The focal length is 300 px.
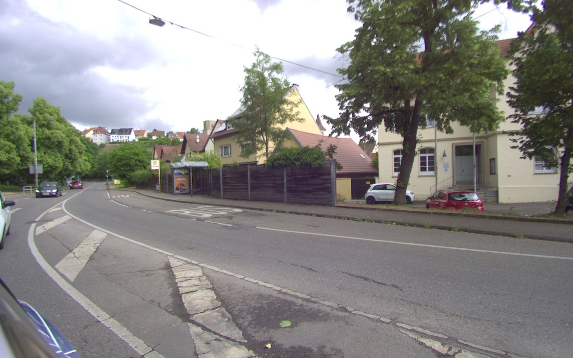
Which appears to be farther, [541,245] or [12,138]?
[12,138]

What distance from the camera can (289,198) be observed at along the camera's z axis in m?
15.2

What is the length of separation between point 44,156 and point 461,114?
58.7 meters

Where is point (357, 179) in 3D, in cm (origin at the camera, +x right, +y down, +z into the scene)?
(796, 15, 3124)

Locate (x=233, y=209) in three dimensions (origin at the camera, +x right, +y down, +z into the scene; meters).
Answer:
(-2.40, 1.52, 14.68)

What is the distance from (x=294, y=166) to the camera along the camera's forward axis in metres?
14.8

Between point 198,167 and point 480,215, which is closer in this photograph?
point 480,215

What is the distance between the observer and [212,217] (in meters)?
12.5

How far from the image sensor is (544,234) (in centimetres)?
678

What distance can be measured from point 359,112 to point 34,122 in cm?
4854

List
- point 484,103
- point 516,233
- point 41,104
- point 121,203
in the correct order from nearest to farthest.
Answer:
1. point 516,233
2. point 484,103
3. point 121,203
4. point 41,104

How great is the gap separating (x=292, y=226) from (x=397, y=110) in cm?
860

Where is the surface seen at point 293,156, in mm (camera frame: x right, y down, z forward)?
(583, -1042, 14655)

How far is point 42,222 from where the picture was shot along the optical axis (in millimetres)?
11487

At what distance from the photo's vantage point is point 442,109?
14345 mm

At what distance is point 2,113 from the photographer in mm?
35693

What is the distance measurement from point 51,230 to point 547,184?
25761mm

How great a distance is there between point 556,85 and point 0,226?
1422 centimetres

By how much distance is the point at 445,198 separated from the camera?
13.9 m

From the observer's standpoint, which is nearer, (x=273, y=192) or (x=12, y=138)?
(x=273, y=192)

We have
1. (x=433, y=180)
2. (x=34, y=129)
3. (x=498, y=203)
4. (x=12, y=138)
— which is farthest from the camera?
(x=34, y=129)

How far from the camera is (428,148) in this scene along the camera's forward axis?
77.5 ft

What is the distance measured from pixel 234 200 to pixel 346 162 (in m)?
16.9
